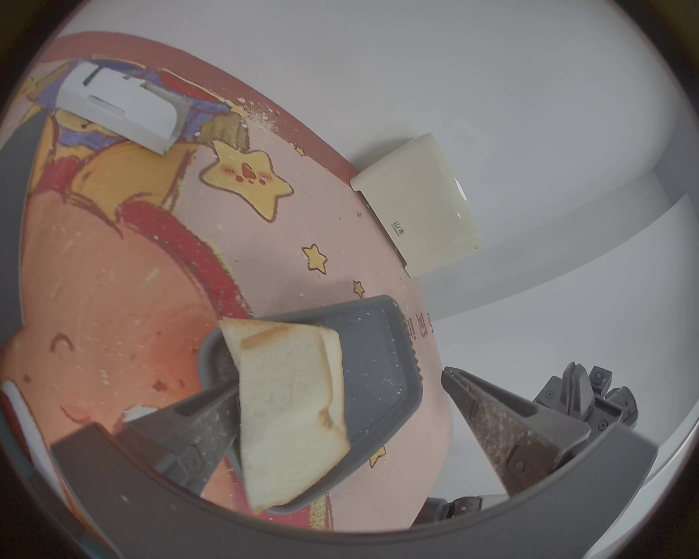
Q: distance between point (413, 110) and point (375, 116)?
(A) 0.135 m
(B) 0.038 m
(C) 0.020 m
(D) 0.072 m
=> (D) 0.072 m
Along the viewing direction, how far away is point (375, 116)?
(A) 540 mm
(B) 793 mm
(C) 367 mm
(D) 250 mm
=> (D) 250 mm
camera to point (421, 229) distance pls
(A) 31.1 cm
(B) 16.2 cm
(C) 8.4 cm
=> (A) 31.1 cm
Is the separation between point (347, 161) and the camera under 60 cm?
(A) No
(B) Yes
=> (B) Yes
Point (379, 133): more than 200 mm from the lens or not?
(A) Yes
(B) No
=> (A) Yes
